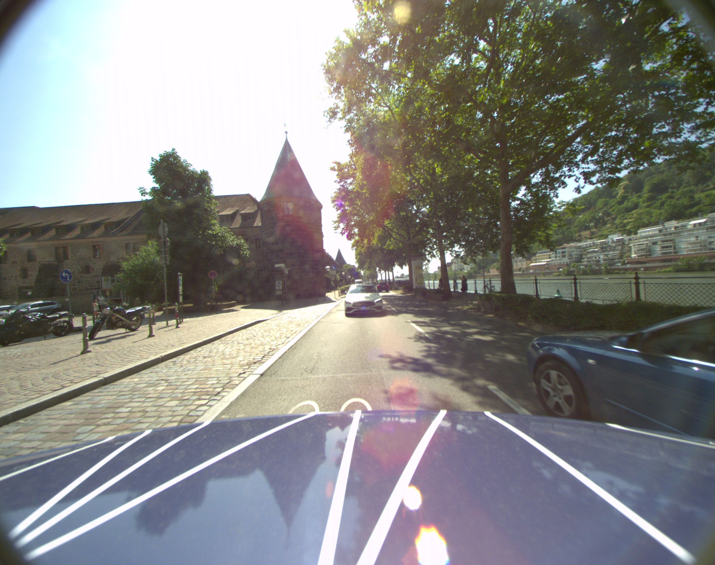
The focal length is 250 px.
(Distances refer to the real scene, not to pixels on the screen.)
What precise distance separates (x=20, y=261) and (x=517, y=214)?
5676 centimetres

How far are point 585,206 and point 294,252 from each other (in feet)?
84.4

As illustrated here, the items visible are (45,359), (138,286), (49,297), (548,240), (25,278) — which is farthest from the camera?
(25,278)

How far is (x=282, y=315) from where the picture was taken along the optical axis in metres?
13.5

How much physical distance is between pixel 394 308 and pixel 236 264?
14.0 m

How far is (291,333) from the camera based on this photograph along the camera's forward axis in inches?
336

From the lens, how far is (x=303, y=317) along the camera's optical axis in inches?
494

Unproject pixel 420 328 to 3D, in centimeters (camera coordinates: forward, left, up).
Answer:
(843, -207, -145)

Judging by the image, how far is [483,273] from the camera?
18.7 m

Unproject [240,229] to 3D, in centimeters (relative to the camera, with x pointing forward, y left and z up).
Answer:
(3161, 1485, 706)

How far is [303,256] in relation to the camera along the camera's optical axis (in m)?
29.0

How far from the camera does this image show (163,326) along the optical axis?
11.4 m

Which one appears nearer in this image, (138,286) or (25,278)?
(138,286)

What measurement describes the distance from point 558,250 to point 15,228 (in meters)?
63.0

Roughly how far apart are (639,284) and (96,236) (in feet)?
164

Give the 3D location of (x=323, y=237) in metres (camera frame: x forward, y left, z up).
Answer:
(32.49, 4.55, 6.18)

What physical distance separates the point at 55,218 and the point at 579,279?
61.3m

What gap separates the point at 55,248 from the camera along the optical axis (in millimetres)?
32480

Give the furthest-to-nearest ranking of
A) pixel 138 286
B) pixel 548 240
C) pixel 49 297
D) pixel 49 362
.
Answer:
pixel 49 297 → pixel 138 286 → pixel 548 240 → pixel 49 362

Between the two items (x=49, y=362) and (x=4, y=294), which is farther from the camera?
(x=4, y=294)

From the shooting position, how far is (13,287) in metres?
32.7

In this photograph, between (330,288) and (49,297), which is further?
(330,288)

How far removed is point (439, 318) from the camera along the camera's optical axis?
10.4m
